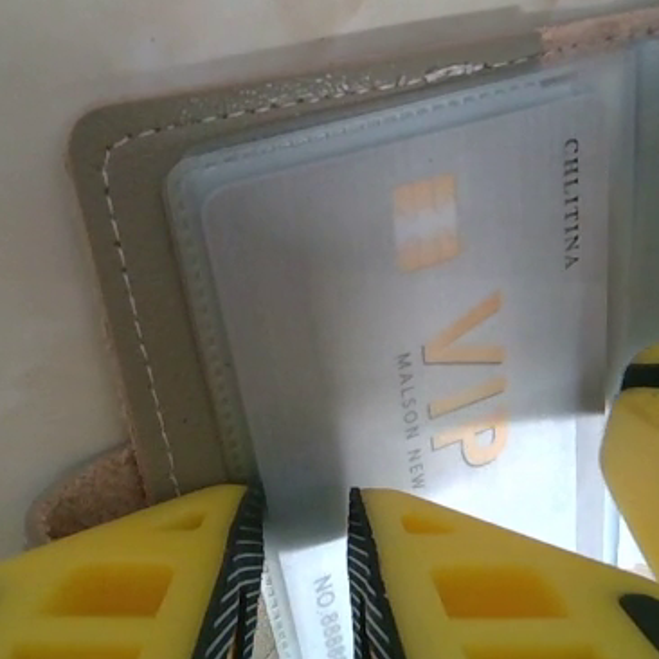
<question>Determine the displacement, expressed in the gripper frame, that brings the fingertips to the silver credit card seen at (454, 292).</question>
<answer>2.0 cm to the right / 2.7 cm up / 1.3 cm forward</answer>
